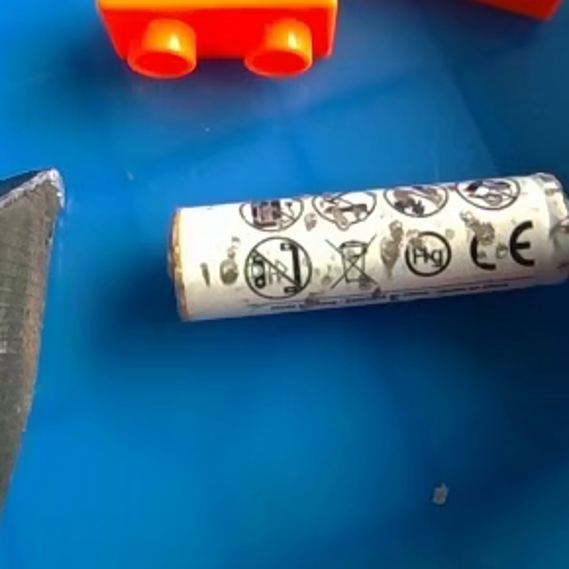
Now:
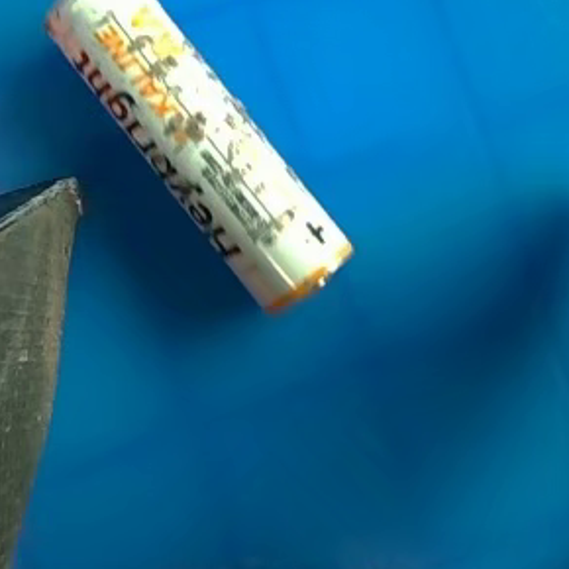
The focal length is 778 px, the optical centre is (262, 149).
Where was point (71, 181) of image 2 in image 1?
on the gripper
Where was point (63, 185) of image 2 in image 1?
on the gripper
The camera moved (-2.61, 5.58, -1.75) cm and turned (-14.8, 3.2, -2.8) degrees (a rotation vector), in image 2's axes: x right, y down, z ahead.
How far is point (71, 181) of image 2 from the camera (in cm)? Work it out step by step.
In image 1: it moves with the camera, so can't triangulate
Estimated depth ~ 9.5 cm
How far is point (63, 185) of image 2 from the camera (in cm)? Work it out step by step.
In image 1: it moves with the camera, so can't triangulate
Estimated depth ~ 9.0 cm
